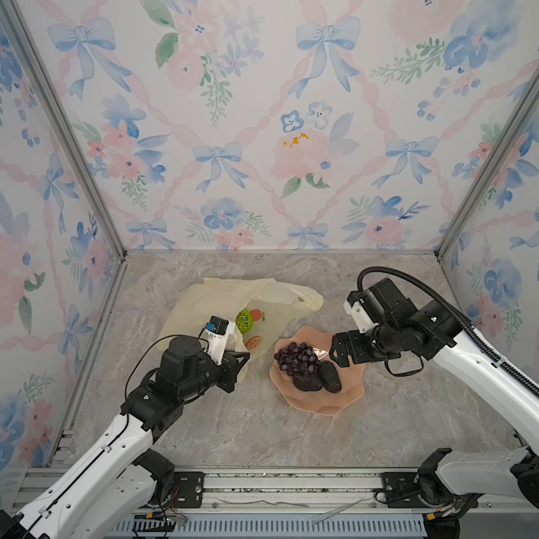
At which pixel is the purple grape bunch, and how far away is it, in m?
(300, 358), 0.897 m
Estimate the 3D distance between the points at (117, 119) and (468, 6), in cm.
87.8
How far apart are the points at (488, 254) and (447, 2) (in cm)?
67.4
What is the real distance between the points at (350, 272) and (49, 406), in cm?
99.1
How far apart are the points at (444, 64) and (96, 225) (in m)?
1.10
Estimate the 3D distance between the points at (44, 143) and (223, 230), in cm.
57.1
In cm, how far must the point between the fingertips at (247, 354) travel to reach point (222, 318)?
12.8
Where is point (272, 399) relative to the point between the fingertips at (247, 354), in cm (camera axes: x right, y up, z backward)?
6.2, -14.6, -12.7
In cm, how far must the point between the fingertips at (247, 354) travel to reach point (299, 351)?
20.5
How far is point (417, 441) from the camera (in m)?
0.83
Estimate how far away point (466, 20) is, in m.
0.76
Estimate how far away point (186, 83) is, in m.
0.85
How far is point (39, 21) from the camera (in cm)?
74.3
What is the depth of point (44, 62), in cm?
80.5
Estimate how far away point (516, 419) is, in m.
0.44
